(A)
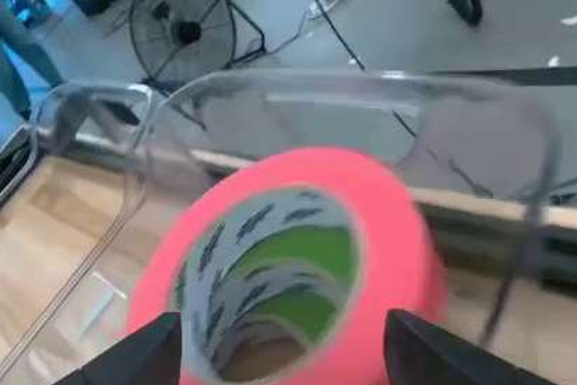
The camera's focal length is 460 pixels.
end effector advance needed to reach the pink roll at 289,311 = 8.8 centimetres
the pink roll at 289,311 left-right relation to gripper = Right
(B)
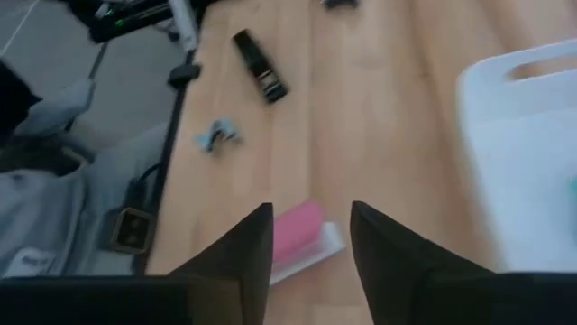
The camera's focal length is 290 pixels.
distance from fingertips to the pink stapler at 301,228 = 11.6 centimetres
